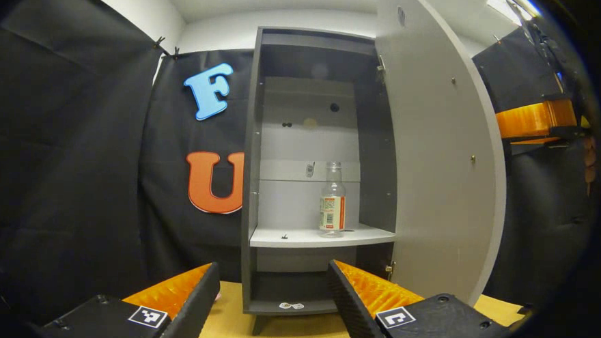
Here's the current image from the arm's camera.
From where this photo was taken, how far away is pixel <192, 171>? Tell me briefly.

825 millimetres from the camera.

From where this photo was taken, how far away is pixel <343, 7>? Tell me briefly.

1446 millimetres from the camera.

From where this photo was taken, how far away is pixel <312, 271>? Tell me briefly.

648 millimetres from the camera.

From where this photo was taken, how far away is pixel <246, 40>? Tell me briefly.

1396 millimetres from the camera.

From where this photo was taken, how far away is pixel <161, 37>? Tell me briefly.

792 millimetres from the camera.

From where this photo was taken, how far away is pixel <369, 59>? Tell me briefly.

555 millimetres from the camera.

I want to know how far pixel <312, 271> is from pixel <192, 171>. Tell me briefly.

Estimated: 637 millimetres.

